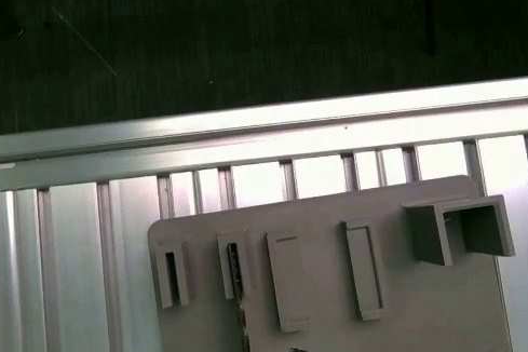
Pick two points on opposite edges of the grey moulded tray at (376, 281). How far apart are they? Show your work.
True size ~ 20.8 cm
Edges: (164, 348), (501, 303)
Apparent size = sqrt((501 - 164)**2 + (348 - 303)**2) = 340 px
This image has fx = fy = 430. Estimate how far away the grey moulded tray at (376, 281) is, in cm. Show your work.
Distance = focal length * true size / apparent size = 430 * 20.8 / 340 = 26.3 cm
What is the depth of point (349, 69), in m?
1.097
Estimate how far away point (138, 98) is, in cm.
109.9
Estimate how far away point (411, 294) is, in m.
0.259
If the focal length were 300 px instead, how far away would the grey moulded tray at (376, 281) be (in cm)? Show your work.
Distance = focal length * true size / apparent size = 300 * 20.8 / 340 = 18.4 cm
